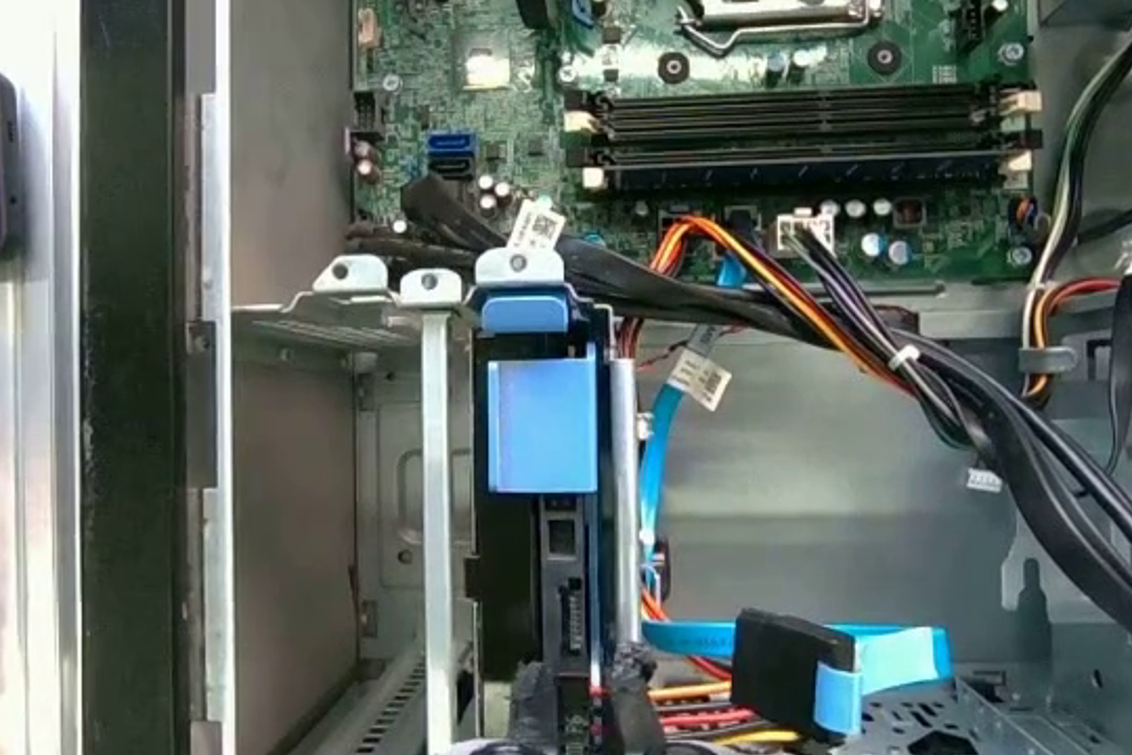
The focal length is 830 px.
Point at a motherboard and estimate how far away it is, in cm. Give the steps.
Location: (755, 47)
Edge pixels: (355, 73), (1032, 73)
Apparent size = 1032 - 355 = 677 px
Real size ≈ 24.6 cm
Distance = focal length · real size / apparent size = 830 · 24.6 / 677 = 30.2 cm
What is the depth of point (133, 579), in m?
0.15
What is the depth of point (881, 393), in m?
0.31
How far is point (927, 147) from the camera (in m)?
0.29
